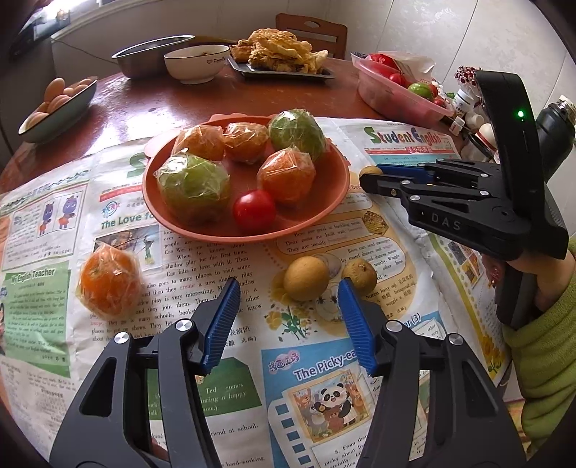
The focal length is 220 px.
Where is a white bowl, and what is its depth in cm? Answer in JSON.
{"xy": [193, 65], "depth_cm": 24.6}
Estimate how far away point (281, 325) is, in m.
0.12
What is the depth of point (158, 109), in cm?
23.4
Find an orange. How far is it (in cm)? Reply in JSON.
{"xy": [108, 289], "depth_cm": 8.4}
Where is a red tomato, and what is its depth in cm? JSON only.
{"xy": [255, 208], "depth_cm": 13.5}
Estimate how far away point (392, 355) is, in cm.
6.1
